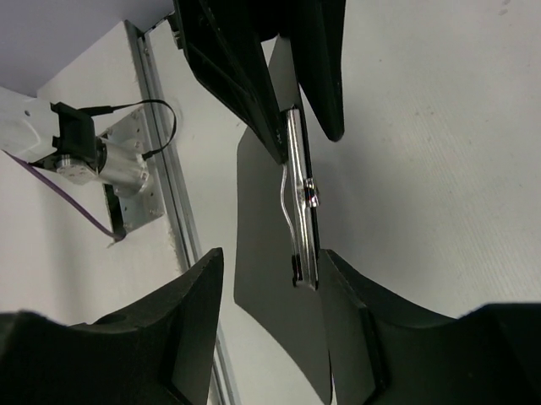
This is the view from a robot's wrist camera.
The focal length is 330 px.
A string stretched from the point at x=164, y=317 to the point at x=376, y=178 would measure 35 cm.
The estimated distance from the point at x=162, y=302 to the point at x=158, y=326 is 2 cm.
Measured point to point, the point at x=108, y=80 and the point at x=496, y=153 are 62 cm apart.
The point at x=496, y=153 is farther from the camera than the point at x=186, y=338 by 26 cm.
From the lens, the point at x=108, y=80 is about 61 cm away.
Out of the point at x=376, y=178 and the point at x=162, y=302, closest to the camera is the point at x=162, y=302.
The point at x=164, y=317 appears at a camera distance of 7 cm.
